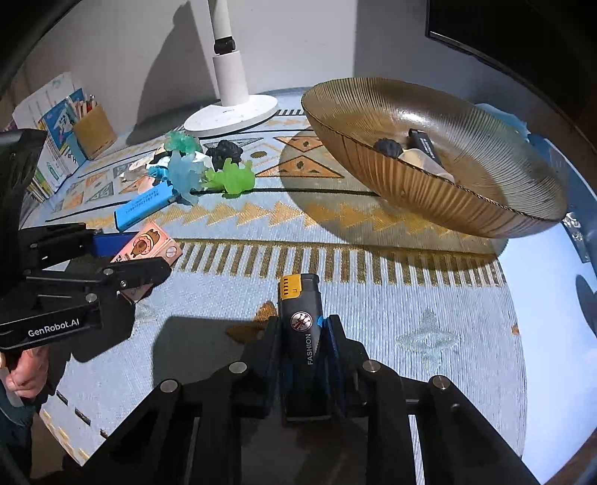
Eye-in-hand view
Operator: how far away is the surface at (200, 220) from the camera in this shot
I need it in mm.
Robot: 182 mm
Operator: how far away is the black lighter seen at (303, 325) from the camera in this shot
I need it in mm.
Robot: 117 mm
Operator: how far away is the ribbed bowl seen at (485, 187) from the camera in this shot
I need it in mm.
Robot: 196 mm
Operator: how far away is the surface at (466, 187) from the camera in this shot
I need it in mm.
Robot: 193 mm
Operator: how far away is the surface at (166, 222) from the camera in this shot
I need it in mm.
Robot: 185 mm
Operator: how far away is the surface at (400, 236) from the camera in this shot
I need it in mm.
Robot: 161 mm
